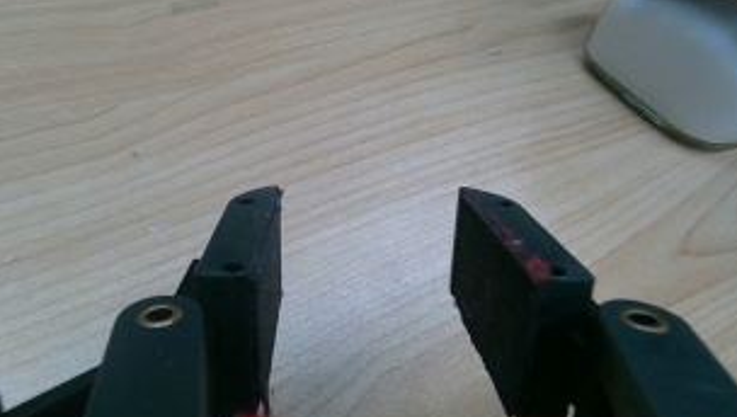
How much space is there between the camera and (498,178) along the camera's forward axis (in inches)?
7.10

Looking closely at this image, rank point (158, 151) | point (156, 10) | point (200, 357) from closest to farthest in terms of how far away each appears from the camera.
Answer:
1. point (200, 357)
2. point (158, 151)
3. point (156, 10)

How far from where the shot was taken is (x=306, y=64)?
20.4cm

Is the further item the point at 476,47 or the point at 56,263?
the point at 476,47

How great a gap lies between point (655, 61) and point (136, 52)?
193 mm

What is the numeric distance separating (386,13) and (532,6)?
0.252 ft

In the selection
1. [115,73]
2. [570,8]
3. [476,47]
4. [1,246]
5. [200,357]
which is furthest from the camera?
[570,8]

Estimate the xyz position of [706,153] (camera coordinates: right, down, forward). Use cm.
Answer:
(12.6, -2.1, 20.9)

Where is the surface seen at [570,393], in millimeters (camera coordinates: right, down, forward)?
(28, 26, 77)

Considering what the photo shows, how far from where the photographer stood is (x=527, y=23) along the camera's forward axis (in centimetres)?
25.3

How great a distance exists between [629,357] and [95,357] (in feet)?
0.360

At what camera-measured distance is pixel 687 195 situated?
0.626 ft

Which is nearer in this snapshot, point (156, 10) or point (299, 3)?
point (156, 10)

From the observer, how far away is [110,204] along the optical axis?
0.478 ft

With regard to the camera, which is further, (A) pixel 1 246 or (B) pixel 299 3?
(B) pixel 299 3

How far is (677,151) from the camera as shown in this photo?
0.207m

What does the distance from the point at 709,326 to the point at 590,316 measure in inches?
4.18

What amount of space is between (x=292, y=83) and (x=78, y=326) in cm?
11.3

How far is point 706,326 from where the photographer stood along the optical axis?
0.156 m

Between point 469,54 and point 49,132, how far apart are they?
0.165 metres

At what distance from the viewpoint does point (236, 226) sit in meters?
0.085

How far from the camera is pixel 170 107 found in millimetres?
176

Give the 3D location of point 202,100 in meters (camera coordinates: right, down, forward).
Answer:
(-0.059, -0.038, 0.181)
